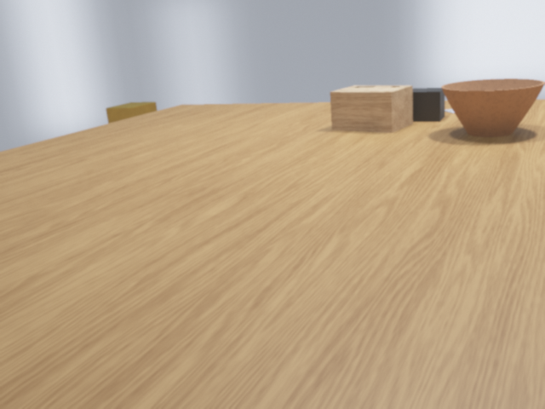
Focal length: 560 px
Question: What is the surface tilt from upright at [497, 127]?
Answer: 32°

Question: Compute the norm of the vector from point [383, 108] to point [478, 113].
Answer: 0.138 m

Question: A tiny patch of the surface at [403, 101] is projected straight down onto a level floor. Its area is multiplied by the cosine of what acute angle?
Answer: 90°

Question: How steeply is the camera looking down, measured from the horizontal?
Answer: 17°

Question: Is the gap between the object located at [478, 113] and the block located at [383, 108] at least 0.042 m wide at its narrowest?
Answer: yes

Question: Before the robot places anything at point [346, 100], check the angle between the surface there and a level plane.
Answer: 90°

